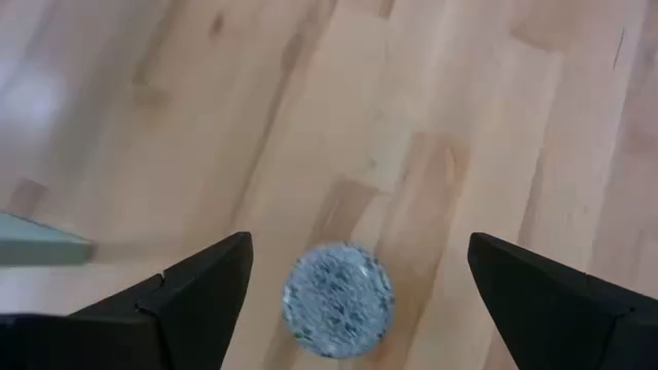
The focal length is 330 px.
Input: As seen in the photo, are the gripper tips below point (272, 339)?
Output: No.
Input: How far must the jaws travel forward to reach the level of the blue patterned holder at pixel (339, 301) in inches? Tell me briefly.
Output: About 2.1 inches.
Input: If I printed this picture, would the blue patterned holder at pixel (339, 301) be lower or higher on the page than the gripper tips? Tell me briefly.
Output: In the picture, the blue patterned holder at pixel (339, 301) appears lower than the gripper tips.
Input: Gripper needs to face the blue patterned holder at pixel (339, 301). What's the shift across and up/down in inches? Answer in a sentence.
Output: Translate 0.2 inches to the left and 2.6 inches down.
